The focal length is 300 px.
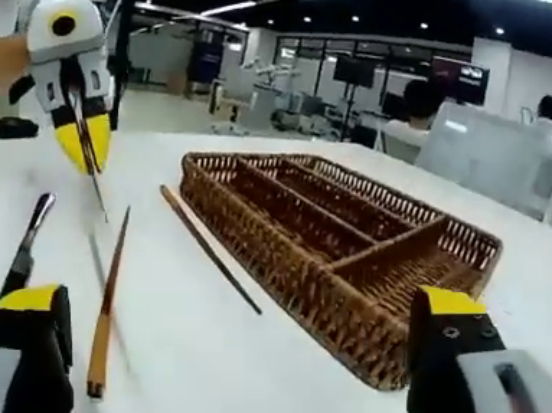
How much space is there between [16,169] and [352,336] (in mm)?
444

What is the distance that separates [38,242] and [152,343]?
5.86 inches

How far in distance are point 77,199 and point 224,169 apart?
0.673ft

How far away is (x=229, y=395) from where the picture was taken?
6.33 inches

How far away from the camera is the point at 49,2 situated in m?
0.162

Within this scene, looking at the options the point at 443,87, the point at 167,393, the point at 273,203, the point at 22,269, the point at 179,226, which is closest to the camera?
the point at 167,393

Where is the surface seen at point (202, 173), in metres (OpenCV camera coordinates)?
(-0.080, -0.036, 0.326)

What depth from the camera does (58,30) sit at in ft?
0.599

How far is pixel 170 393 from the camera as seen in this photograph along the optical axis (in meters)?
0.149

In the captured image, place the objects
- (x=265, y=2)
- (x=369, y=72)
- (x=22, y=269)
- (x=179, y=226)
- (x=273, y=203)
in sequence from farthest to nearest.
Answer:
1. (x=265, y=2)
2. (x=369, y=72)
3. (x=273, y=203)
4. (x=179, y=226)
5. (x=22, y=269)

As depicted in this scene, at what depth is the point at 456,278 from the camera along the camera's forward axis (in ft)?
0.982

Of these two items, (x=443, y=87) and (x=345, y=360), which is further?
(x=443, y=87)

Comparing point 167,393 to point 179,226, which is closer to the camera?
point 167,393

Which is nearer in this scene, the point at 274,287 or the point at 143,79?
the point at 274,287

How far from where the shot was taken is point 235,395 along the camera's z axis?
16.2 cm

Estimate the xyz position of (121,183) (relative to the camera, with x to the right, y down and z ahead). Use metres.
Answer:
(-0.204, -0.026, 0.368)

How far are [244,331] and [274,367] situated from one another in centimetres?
3.7

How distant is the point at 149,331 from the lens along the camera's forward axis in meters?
0.188

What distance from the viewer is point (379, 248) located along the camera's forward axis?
0.252 meters

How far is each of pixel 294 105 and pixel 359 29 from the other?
194.9 cm

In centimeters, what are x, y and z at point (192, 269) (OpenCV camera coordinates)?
(-7.1, 5.7, 25.5)

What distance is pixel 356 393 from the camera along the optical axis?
16.8cm

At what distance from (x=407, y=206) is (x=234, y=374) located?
32.6cm
